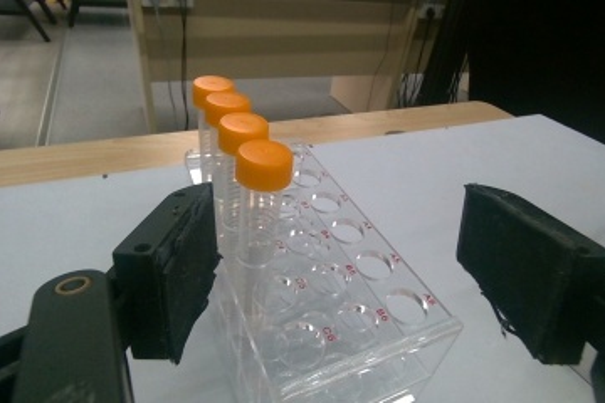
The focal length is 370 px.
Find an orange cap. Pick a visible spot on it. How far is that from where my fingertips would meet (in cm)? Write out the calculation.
Where the fingertips would meet: at (332, 207), depth ≈ 11.2 cm
Orange cap: at (264, 157), depth ≈ 13.0 cm
Forward = object depth - fingertip depth = 13.0 - 11.2 = 1.8 cm
Right of the fingertips ≈ -2.2 cm
Down from the fingertips ≈ -1.8 cm
Distance = √(forward² + right² + down²) = √(1.8² + (-2.2)² + (-1.8)²) = 3.4 cm
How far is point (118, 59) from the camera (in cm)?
252.2
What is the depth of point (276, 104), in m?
2.169
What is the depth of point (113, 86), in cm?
215.0
